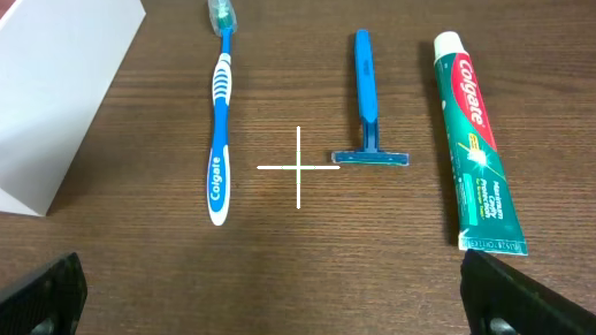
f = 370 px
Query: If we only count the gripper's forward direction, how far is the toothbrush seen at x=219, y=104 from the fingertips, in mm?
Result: roughly 160 millimetres
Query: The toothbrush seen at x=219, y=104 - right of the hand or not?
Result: no
